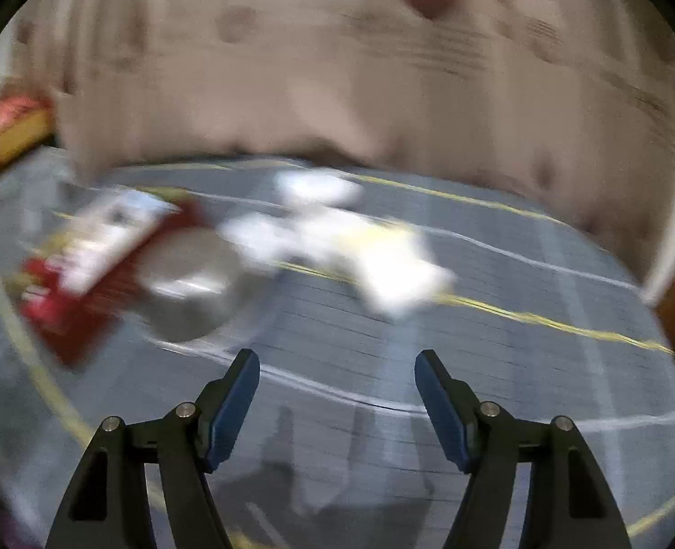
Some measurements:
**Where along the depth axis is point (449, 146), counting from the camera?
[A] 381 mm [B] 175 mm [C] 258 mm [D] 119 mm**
A

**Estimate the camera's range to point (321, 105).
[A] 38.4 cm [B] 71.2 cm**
A

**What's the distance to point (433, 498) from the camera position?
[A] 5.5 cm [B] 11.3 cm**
B

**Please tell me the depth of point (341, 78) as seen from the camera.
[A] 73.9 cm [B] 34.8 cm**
B

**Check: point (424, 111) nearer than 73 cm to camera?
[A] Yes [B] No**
A

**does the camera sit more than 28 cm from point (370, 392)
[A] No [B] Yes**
A

